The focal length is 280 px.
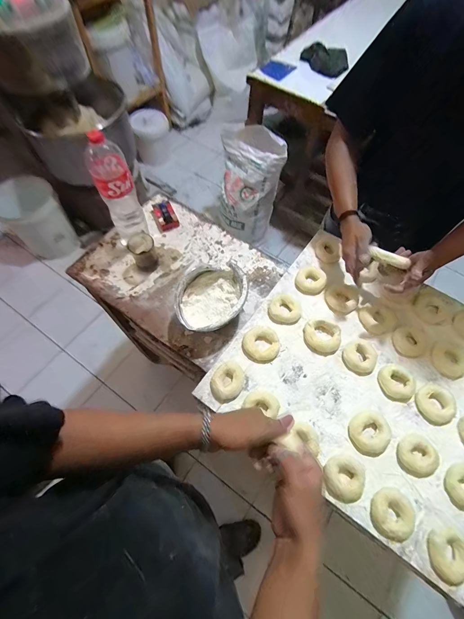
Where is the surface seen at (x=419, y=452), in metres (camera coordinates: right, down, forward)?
(0.367, 0.279, 0.554)

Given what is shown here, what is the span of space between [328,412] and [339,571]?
1091mm

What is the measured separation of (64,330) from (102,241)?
1.063m

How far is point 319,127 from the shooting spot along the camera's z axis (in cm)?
153.3

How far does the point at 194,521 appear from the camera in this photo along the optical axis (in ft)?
1.271

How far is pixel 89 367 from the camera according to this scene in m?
1.668

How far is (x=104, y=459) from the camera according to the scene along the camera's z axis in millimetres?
377

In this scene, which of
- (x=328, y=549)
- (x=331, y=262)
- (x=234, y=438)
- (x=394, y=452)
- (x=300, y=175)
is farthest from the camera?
(x=300, y=175)

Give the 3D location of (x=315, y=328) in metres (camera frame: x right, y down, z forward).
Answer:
(0.199, 0.045, 0.676)

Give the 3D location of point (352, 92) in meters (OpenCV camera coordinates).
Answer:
(0.274, -0.492, 0.644)

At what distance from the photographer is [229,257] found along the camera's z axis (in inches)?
33.62

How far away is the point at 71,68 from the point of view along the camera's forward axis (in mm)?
1414

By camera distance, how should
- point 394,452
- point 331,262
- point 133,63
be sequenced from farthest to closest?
point 133,63
point 331,262
point 394,452

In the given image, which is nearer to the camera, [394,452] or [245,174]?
[394,452]

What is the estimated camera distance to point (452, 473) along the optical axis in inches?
21.32

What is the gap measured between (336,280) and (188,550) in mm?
650

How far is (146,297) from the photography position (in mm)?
793

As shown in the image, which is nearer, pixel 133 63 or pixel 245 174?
pixel 245 174

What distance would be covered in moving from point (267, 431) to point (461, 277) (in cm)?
261.0

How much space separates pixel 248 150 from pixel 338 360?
131.4 cm

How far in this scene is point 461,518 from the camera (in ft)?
1.695

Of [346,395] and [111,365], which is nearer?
[346,395]

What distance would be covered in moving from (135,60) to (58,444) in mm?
2649
